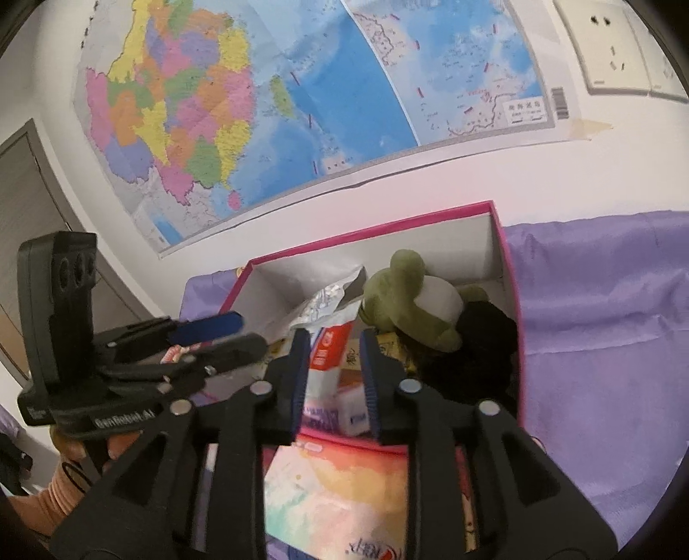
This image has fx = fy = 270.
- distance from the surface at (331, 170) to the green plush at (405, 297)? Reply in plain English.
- roughly 161 mm
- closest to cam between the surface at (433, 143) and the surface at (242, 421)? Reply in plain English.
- The surface at (242, 421) is nearer.
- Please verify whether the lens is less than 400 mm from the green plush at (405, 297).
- Yes.
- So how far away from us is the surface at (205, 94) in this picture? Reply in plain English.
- I'd estimate 243 mm.
